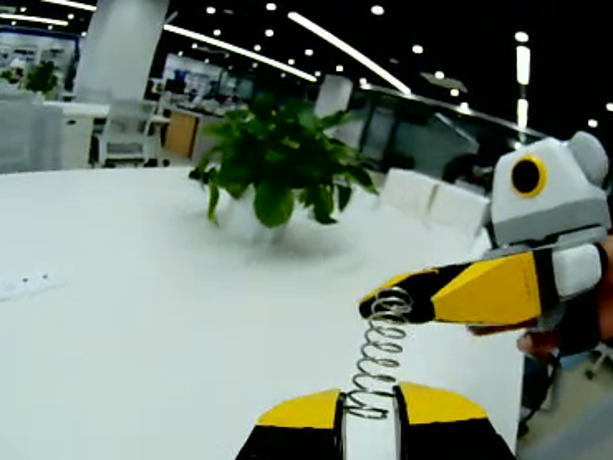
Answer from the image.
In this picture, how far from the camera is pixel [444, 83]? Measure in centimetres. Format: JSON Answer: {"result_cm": 523.0}
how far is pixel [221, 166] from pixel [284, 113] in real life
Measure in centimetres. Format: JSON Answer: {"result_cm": 16.5}
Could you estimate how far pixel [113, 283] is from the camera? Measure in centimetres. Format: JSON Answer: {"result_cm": 45.9}
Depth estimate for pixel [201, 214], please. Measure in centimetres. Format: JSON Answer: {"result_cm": 83.0}
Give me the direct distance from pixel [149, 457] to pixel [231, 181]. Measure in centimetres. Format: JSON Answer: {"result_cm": 52.6}
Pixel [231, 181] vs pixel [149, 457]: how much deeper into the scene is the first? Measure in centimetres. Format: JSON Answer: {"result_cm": 44.3}
